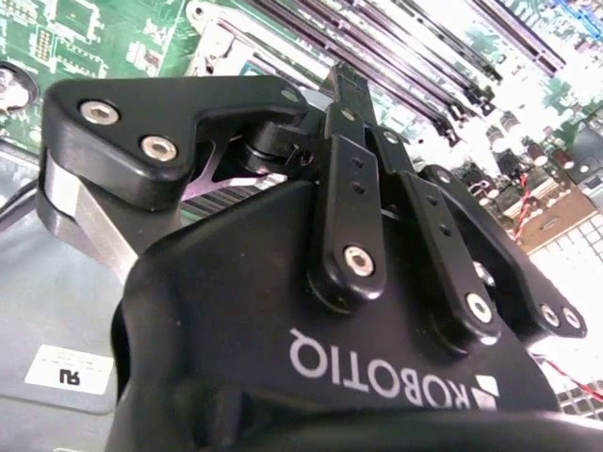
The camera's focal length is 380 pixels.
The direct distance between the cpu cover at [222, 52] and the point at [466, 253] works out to 13.7 cm.
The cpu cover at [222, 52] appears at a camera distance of 16.5 cm.
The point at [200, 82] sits 9.2 cm from the camera.
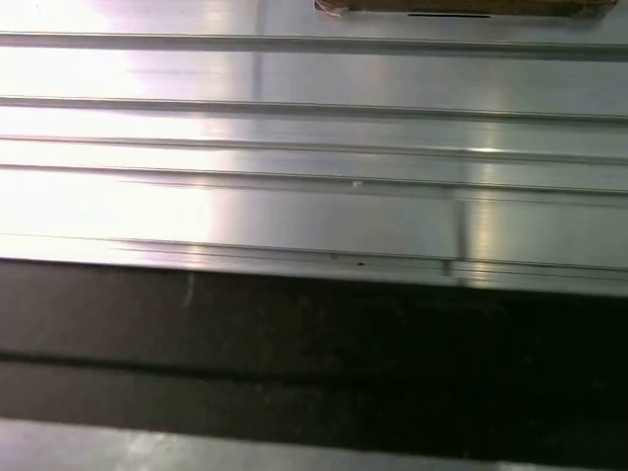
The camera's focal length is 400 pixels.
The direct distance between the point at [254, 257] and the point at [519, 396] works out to 14.6 cm.
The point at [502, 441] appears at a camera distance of 17.3 cm.
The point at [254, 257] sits 21.5 cm from the camera.
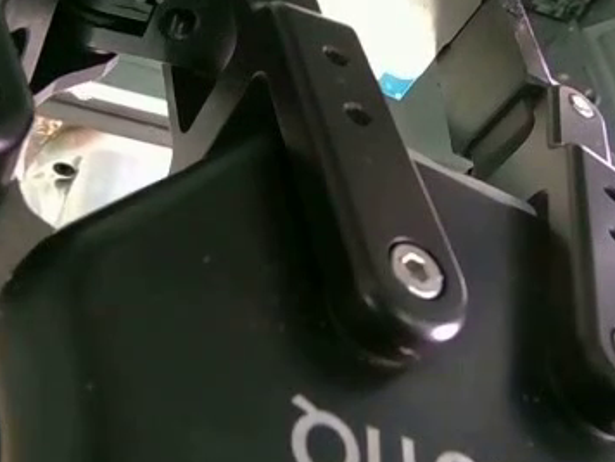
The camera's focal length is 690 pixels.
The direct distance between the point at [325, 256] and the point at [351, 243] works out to 0.4 cm.
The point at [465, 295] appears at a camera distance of 6.4 cm.
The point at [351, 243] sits 6.2 cm from the camera.
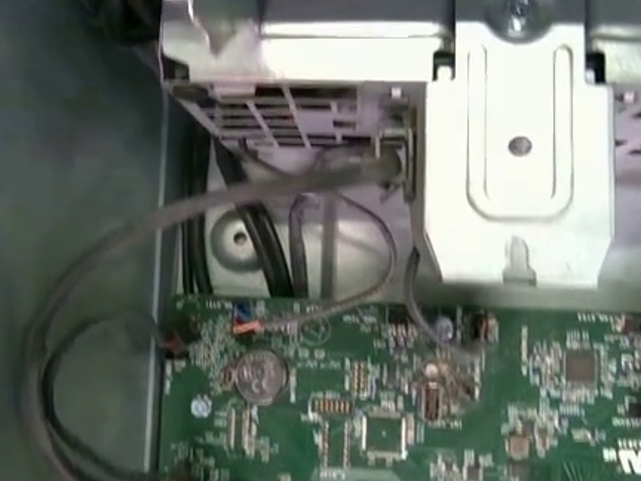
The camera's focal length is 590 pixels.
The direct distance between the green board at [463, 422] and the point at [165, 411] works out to 11.7 cm.
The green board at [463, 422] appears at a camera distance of 22.7 cm.
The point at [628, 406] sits 22.3 cm from the camera.
